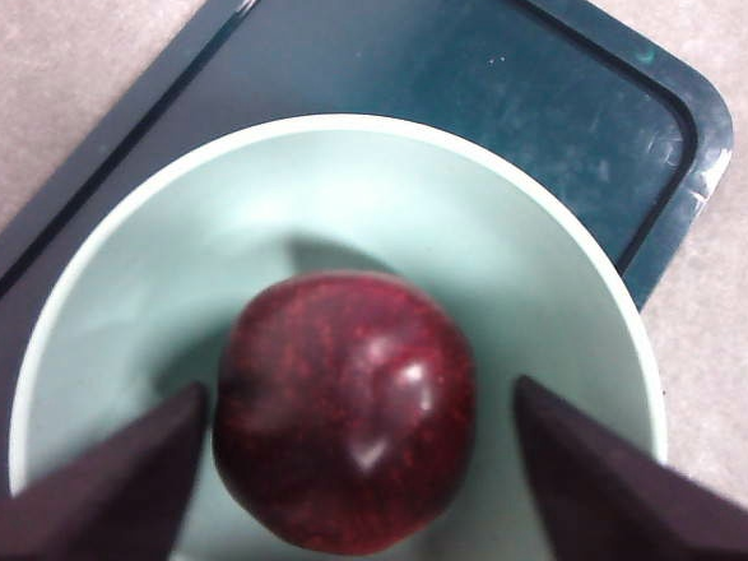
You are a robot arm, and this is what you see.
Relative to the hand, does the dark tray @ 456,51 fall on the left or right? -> right
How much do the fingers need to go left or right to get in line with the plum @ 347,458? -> left 0.4 cm
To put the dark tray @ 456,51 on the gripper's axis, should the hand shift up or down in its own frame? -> up
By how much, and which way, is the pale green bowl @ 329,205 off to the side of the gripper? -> left 1.0 cm
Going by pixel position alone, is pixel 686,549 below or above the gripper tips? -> below
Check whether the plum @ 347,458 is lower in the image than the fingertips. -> yes
